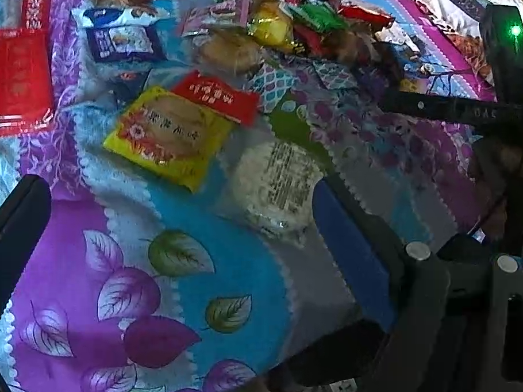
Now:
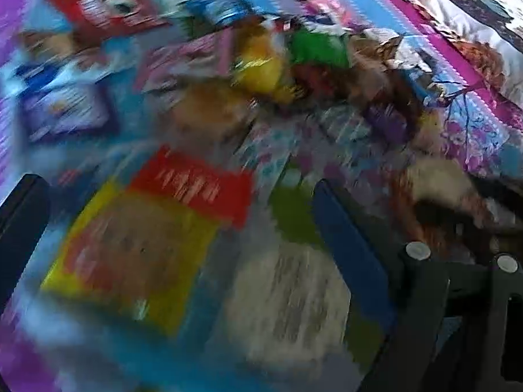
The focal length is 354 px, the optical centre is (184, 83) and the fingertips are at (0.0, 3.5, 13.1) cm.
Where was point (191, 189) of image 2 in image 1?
[214, 96]
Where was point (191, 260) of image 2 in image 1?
[211, 143]
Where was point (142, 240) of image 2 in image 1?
[177, 123]
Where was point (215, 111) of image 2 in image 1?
[234, 49]
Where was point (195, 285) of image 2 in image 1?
[213, 160]
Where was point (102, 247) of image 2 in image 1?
[147, 125]
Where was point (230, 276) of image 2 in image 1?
[238, 157]
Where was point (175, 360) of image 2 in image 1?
[194, 209]
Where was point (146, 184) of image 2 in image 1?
[182, 91]
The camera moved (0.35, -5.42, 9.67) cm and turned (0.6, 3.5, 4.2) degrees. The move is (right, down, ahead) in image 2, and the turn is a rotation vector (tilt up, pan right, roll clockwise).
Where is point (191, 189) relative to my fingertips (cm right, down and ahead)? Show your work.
In image 1: (214, 96)
Lens distortion: small
Corrected for the turn = (214, 96) rotated by (-0.6, -3.5, -4.2) degrees = (193, 98)
Parallax in y = 98 - 189 = -91 px
Pixels from centre = 98 - 83 = 15 px
Depth = (focal length * move down - pixels from centre * move ahead) / parallax = (354 * (-5.42) - 15 * 9.67) / (-91) = (-1918.68 - 145.05) / (-91) = -2063.73 / (-91) = 22.7 cm
Right of the camera ≈ 0.5 cm
Down from the camera ≈ 7.0 cm
Offset = (right, down, depth) - fingertips = (0.5, 7.0, 22.7) - (0.0, 3.5, 13.1) = (0.5, 3.5, 9.6) cm
Between the fingers? no
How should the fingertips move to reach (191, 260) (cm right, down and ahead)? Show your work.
In image 1: (211, 143)
Lens distortion: too large to triangulate
Depth by eye ≈ 18.8 cm
Right of the camera ≈ 0.4 cm
Down from the camera ≈ 10.3 cm
Offset = (right, down, depth) - fingertips = (0.4, 10.3, 18.8) - (0.0, 3.5, 13.1) = (0.4, 6.8, 5.7) cm
Between the fingers? no
